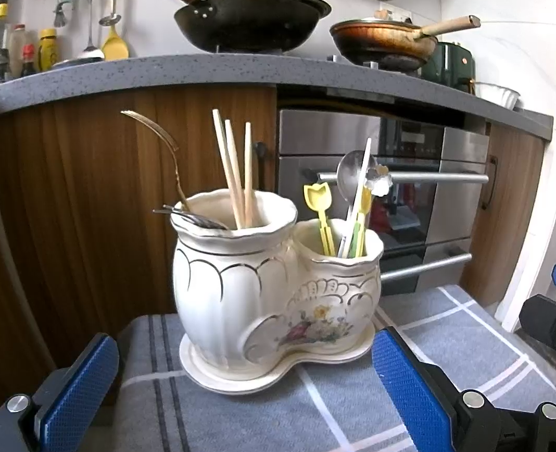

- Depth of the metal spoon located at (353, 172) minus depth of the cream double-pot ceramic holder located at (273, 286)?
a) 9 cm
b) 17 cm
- a
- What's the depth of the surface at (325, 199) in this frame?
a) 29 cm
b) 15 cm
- a
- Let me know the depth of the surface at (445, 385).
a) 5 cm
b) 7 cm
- b
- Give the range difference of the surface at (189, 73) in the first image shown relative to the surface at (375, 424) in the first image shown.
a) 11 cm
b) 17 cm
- b
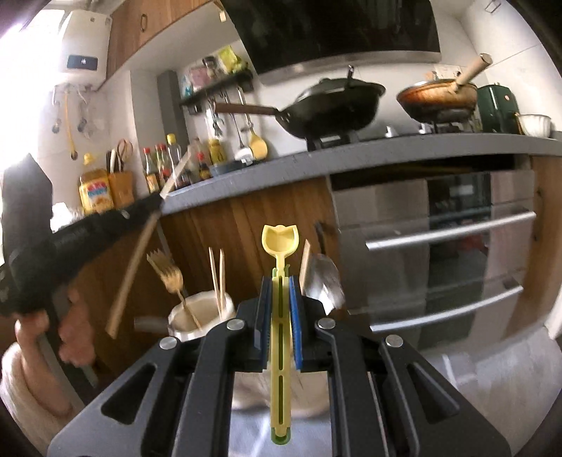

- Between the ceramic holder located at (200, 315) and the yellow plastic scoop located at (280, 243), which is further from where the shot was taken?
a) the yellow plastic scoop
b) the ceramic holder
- b
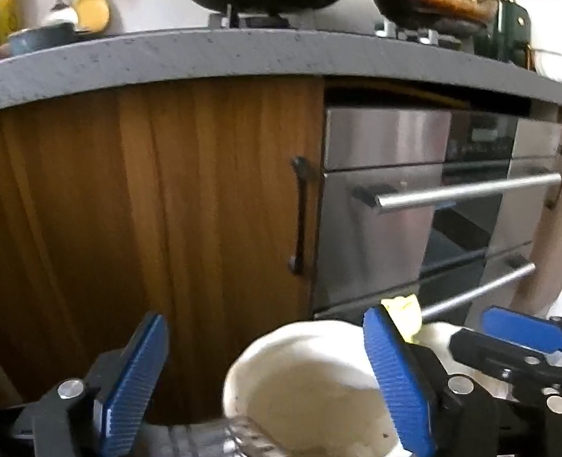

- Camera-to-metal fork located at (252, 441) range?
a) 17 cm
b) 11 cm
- b
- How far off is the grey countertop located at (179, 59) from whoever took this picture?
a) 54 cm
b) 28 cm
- b
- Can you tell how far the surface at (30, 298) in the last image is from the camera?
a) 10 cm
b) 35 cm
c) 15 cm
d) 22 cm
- b
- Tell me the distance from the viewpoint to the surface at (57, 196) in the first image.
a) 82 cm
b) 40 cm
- b
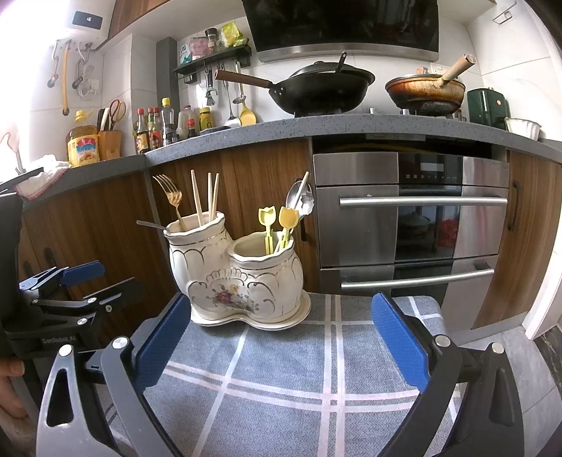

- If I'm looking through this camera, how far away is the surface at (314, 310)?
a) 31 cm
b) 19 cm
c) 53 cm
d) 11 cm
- a
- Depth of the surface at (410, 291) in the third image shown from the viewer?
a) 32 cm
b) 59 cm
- b
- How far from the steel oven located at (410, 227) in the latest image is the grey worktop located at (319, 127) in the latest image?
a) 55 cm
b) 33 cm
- b
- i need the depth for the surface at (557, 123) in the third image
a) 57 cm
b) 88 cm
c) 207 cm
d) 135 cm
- a
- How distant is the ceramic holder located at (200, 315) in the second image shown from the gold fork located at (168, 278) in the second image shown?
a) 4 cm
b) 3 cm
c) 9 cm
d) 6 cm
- d
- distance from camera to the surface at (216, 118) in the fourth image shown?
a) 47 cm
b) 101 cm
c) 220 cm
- b
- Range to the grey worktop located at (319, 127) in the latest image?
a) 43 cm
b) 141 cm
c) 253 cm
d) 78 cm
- a
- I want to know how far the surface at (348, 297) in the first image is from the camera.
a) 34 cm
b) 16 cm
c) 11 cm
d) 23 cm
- d
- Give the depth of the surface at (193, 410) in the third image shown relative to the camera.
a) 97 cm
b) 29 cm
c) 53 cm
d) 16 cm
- c
